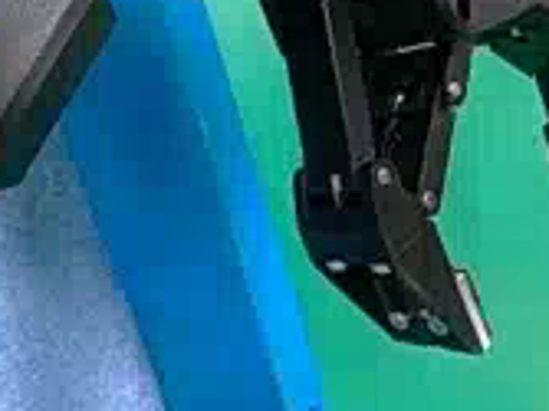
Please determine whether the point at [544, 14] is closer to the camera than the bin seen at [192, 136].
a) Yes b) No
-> a
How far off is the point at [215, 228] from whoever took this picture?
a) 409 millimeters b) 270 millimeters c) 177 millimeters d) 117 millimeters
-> b
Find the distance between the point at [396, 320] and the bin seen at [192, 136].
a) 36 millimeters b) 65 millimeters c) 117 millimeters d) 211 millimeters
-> c
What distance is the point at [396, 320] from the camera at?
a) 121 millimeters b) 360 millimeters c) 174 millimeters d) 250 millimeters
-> c
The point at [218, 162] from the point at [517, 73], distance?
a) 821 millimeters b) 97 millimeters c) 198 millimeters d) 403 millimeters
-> d
